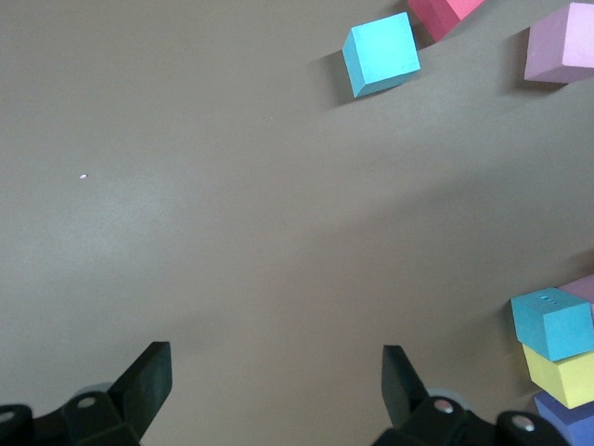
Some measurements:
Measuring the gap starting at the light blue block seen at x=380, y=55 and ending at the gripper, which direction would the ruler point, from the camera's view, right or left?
Left.
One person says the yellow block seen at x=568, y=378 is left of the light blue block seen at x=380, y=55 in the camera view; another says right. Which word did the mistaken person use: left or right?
Left.
